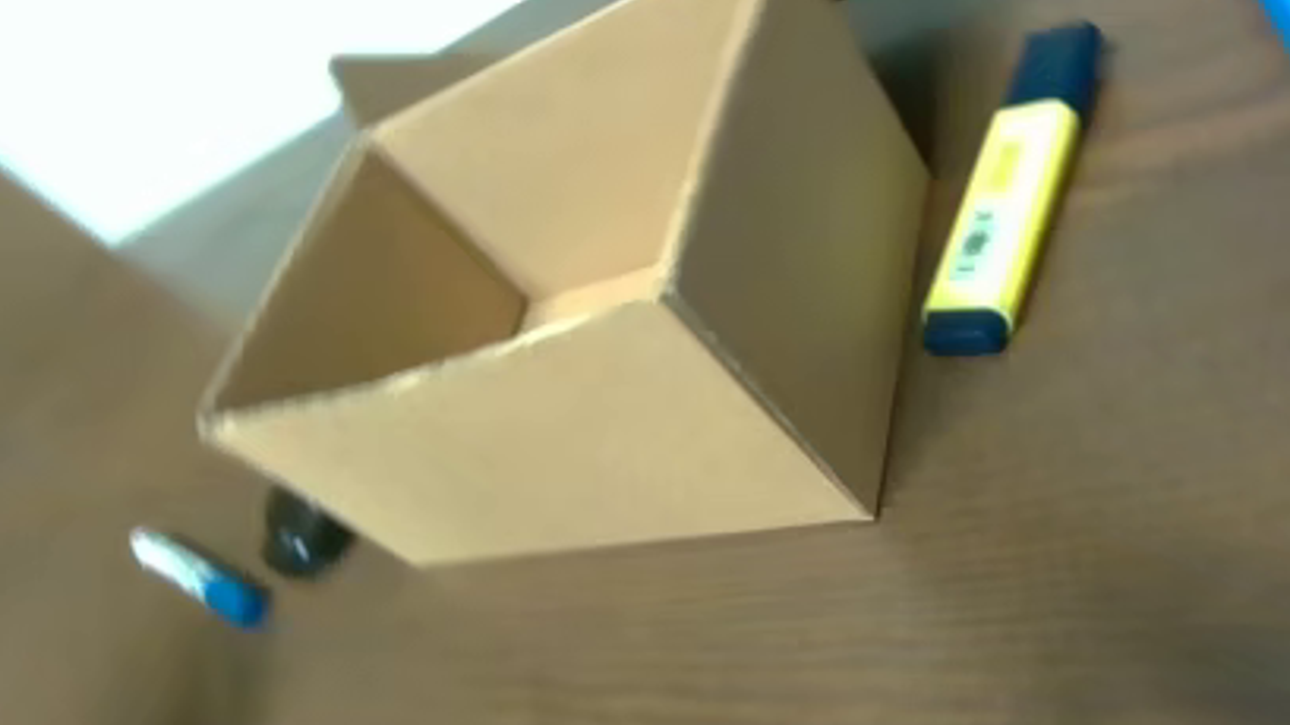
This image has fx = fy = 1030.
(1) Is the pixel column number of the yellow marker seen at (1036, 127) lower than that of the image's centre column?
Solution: no
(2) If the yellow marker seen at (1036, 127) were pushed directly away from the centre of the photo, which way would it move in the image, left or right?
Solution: right
